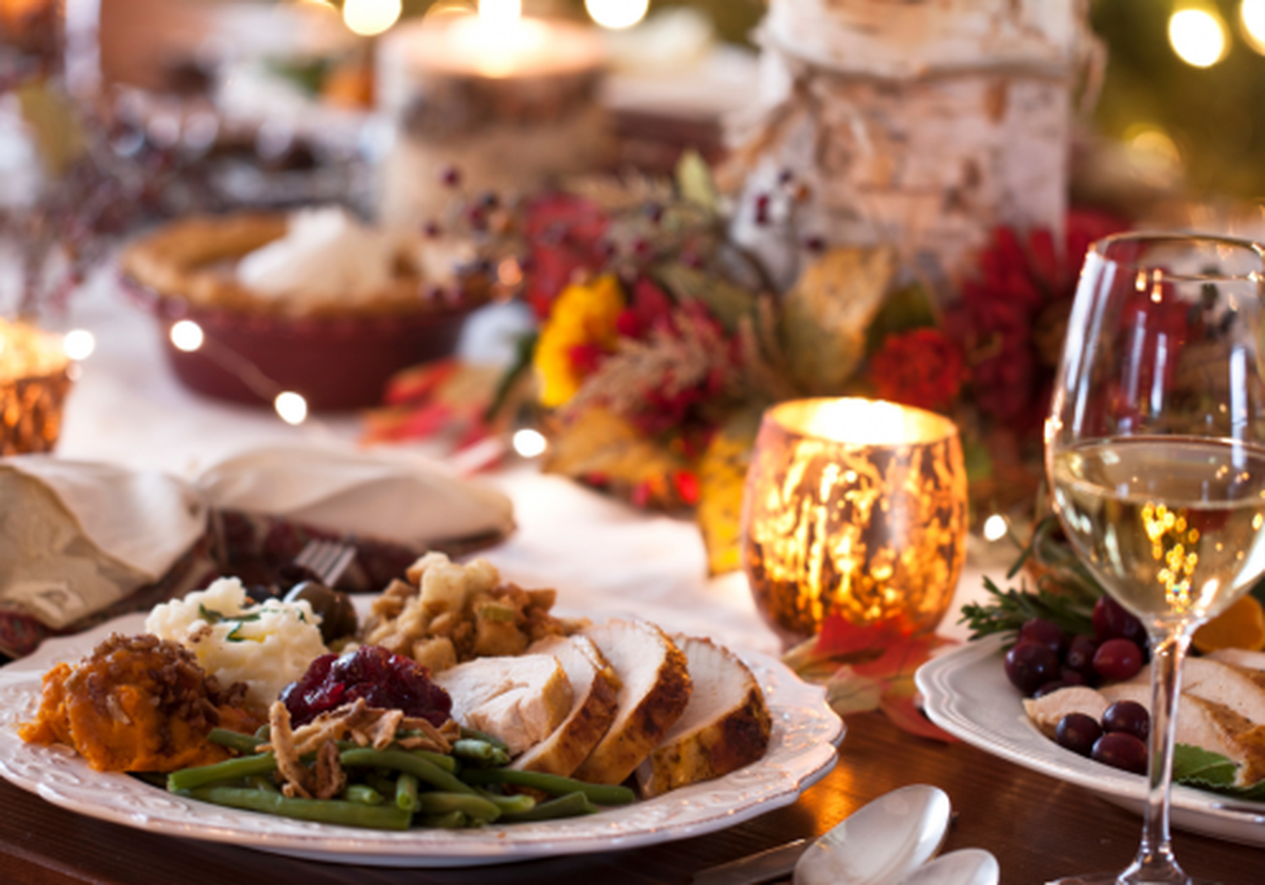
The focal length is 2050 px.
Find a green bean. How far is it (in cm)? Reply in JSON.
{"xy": [304, 807], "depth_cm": 70.6}
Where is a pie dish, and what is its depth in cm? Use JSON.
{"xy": [292, 319], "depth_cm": 121.4}
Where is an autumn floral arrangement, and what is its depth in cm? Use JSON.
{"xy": [740, 342], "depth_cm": 110.3}
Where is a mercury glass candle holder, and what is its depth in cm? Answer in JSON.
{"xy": [853, 517], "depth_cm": 87.3}
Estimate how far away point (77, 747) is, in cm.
73.1
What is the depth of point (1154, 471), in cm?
69.4
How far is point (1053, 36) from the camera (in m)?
1.095
